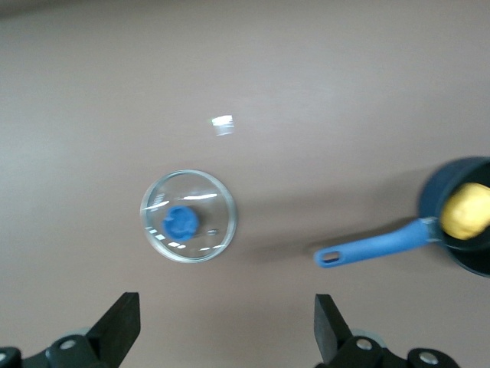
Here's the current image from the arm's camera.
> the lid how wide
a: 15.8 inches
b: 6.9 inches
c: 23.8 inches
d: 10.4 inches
b
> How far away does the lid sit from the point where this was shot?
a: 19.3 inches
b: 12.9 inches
a
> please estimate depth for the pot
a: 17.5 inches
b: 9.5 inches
a
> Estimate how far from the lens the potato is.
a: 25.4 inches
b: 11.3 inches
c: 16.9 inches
c
